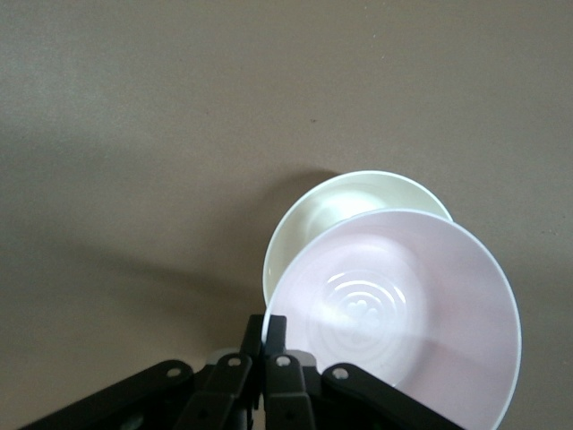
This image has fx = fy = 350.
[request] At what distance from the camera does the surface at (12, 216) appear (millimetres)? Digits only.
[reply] 201
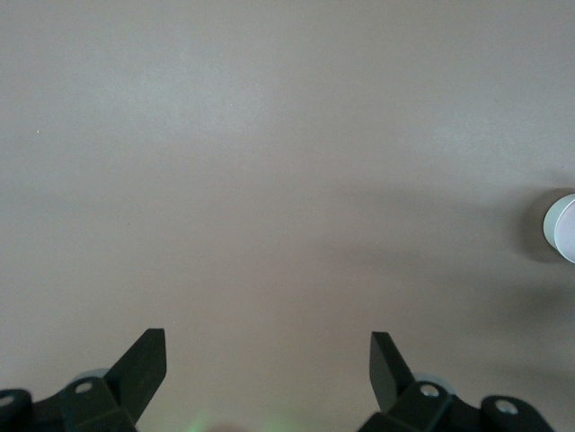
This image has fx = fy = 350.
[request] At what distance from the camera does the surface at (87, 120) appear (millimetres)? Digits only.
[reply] 566
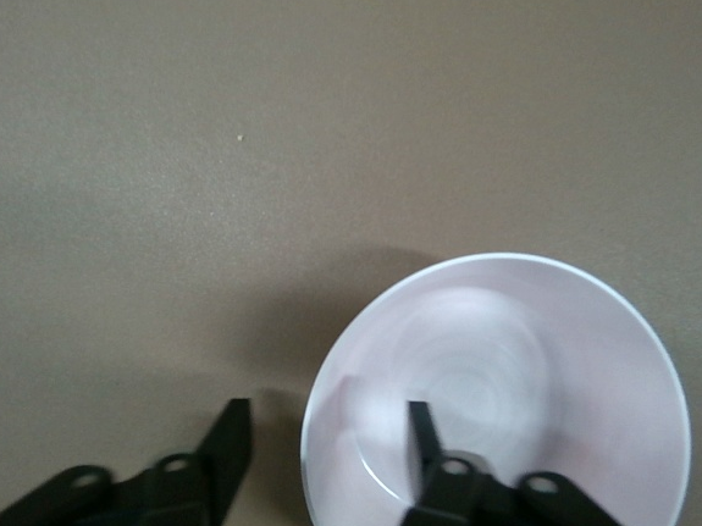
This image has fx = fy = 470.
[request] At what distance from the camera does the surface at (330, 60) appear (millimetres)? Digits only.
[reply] 183
